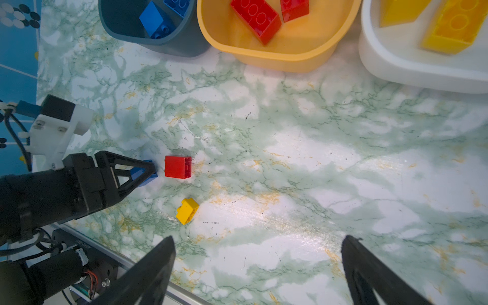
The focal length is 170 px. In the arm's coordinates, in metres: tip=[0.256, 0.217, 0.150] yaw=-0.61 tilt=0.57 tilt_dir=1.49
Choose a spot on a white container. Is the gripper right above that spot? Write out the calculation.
White container: at (395, 59)
Where the gripper would land: (287, 191)
Error right in the image ~ 0.093 m
Error up in the image ~ 0.117 m
Image right, in the arm's axes = (cos(yaw), sin(yaw)) = (cos(-0.61), sin(-0.61)) = (0.820, -0.573)
Image up, in the arm's axes = (-sin(yaw), cos(yaw)) = (0.573, 0.820)
Move = error right * image right + error up * image up = 0.093 * (0.820, -0.573) + 0.117 * (0.573, 0.820) = (0.143, 0.043) m
New position = tip + move = (0.256, 0.217) + (0.143, 0.043) = (0.399, 0.260) m
Length of the move = sqrt(0.143**2 + 0.043**2) = 0.149 m
Lined up (within 0.02 m)? 0.149 >= 0.02, so no
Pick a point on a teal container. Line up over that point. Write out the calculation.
Teal container: at (185, 43)
Where the gripper would land: (287, 191)
Error right in the image ~ -0.125 m
Error up in the image ~ 0.181 m
Image right, in the arm's axes = (cos(yaw), sin(yaw)) = (cos(-0.61), sin(-0.61)) = (0.820, -0.573)
Image up, in the arm's axes = (-sin(yaw), cos(yaw)) = (0.573, 0.820)
Move = error right * image right + error up * image up = -0.125 * (0.820, -0.573) + 0.181 * (0.573, 0.820) = (0.001, 0.220) m
New position = tip + move = (0.256, 0.217) + (0.001, 0.220) = (0.257, 0.437) m
Length of the move = sqrt(0.001**2 + 0.220**2) = 0.220 m
Lined up before the move (within 0.02 m)? 0.220 >= 0.02, so no
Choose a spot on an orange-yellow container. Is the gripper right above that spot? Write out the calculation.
Orange-yellow container: at (302, 46)
Where the gripper would land: (287, 191)
Error right in the image ~ 0.020 m
Error up in the image ~ 0.174 m
Image right, in the arm's axes = (cos(yaw), sin(yaw)) = (cos(-0.61), sin(-0.61)) = (0.820, -0.573)
Image up, in the arm's axes = (-sin(yaw), cos(yaw)) = (0.573, 0.820)
Move = error right * image right + error up * image up = 0.020 * (0.820, -0.573) + 0.174 * (0.573, 0.820) = (0.116, 0.131) m
New position = tip + move = (0.256, 0.217) + (0.116, 0.131) = (0.372, 0.348) m
Length of the move = sqrt(0.116**2 + 0.131**2) = 0.175 m
Lined up (within 0.02 m)? 0.175 >= 0.02, so no
